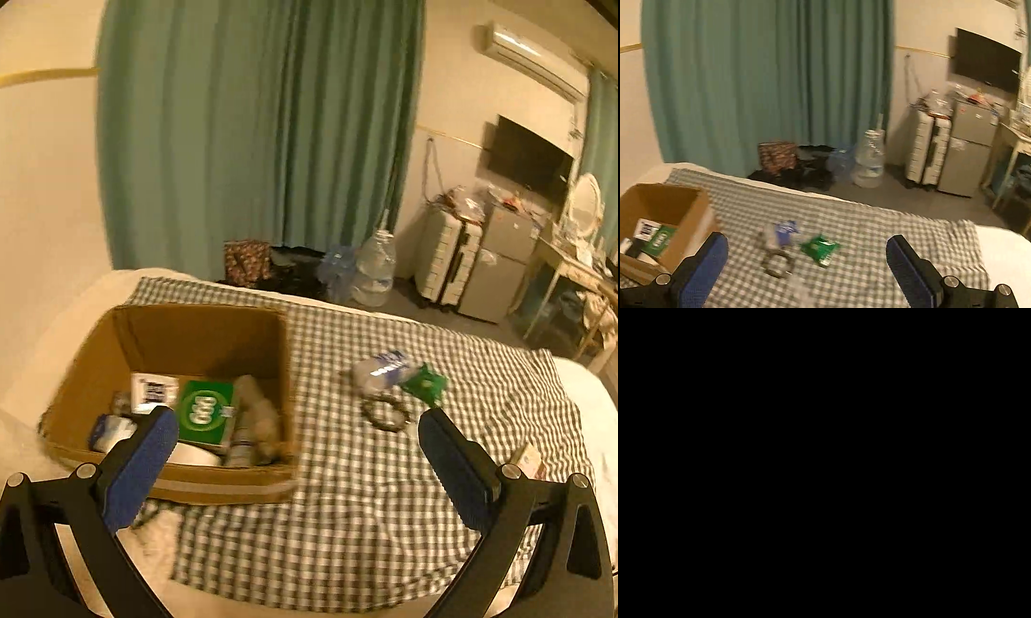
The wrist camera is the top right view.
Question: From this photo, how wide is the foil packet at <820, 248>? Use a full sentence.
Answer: For the foil packet at <820, 248>, the width is 7 centimeters.

